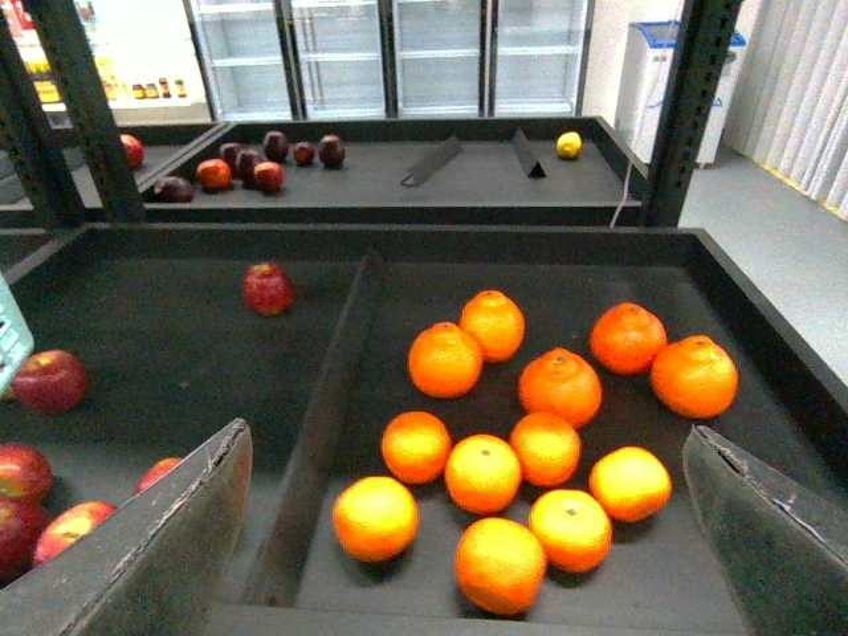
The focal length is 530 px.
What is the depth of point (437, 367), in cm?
65.7
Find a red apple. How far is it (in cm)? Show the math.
Position in the image: (269, 288)
Opposite edges: (247, 270), (286, 308)
Apparent size = sqrt((286 - 247)^2 + (308 - 270)^2) = 54 px
Physical size: about 9.0 cm
Depth = focal length * physical size / apparent size = 530 * 9.0 / 54 = 88.3 cm
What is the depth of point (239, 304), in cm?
90.6
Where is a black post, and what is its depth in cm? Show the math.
Position in the image: (708, 20)
Opposite edges: (664, 104), (708, 117)
Apparent size = sqrt((708 - 664)^2 + (117 - 104)^2) = 46 px
Physical size: about 7.5 cm
Depth = focal length * physical size / apparent size = 530 * 7.5 / 46 = 86.4 cm
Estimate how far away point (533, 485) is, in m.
0.56
